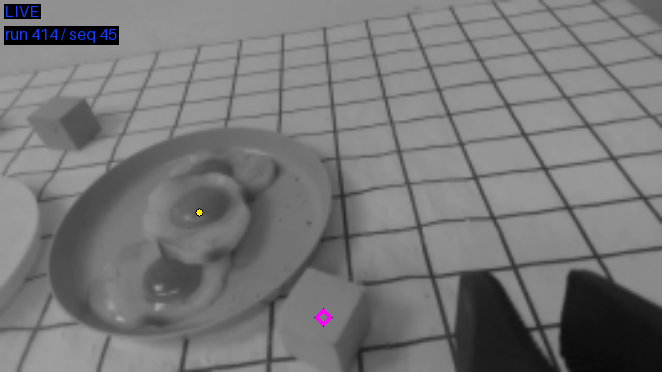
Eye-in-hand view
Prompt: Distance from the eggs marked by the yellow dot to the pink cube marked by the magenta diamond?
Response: 13.0 centimetres.

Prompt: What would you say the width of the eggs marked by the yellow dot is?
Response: 7.4 centimetres.

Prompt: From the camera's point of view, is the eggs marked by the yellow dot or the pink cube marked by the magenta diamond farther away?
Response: The eggs.

